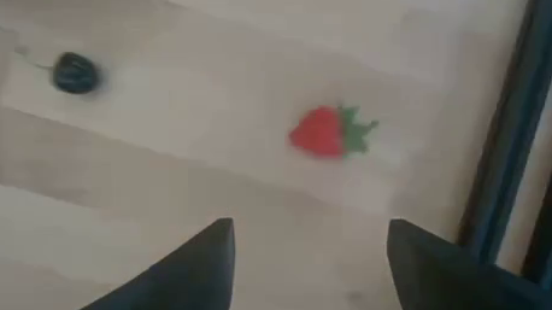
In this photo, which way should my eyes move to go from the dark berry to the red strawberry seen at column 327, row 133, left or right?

Right.

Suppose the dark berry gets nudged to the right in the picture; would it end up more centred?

Yes.

